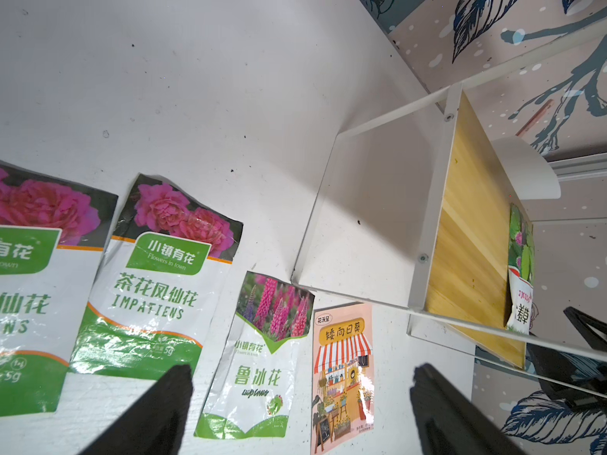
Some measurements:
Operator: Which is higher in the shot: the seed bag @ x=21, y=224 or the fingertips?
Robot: The seed bag @ x=21, y=224
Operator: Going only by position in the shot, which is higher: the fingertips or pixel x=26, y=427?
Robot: The fingertips
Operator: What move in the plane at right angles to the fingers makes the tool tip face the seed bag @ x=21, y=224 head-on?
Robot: 0.186 m left, 0.011 m up
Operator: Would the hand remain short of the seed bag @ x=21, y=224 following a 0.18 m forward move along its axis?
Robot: No
